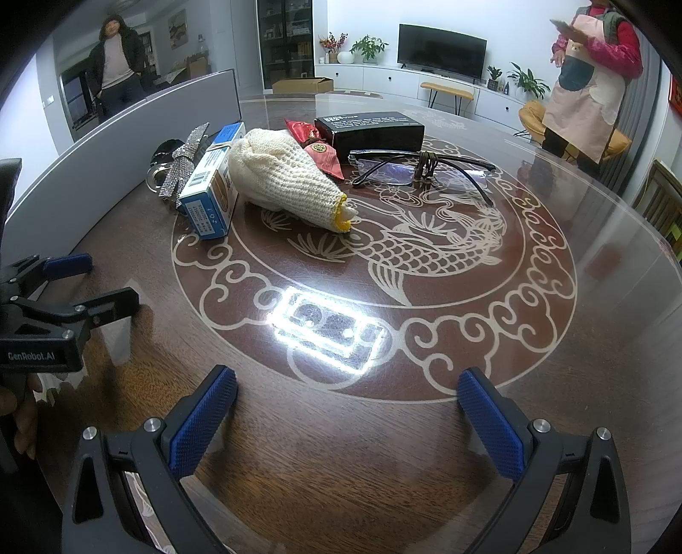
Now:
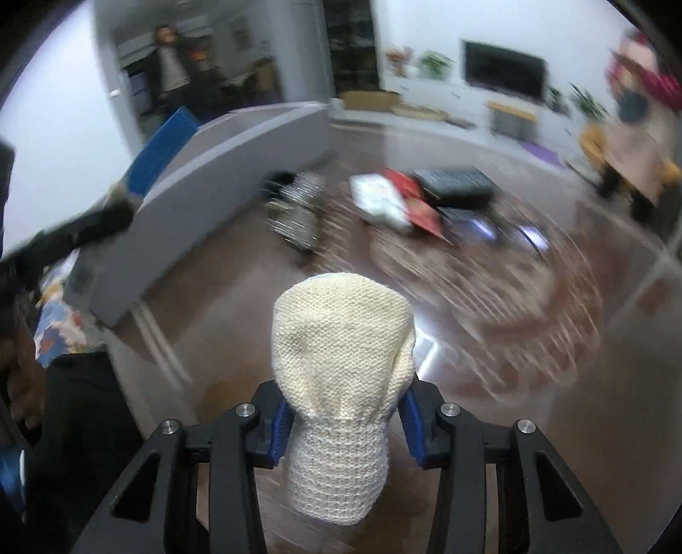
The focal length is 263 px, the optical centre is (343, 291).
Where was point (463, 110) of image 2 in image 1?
[396, 92]
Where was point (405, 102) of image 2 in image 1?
[337, 88]
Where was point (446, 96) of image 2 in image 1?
[380, 80]
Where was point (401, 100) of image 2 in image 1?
[334, 86]
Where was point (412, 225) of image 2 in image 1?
hidden
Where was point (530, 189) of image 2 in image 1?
[464, 139]
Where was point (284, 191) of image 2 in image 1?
[169, 153]
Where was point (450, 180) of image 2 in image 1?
[363, 123]
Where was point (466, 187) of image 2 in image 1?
[382, 128]
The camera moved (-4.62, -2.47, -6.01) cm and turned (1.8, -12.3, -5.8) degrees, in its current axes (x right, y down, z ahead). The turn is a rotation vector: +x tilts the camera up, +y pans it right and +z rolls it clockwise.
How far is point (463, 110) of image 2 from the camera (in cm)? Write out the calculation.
Same point in image 1: (396, 92)
Lens distortion: too large to triangulate
Depth ≈ 209.0 cm
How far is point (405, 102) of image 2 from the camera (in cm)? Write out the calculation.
Same point in image 1: (337, 88)
Lens distortion: too large to triangulate
Depth ≈ 243.4 cm
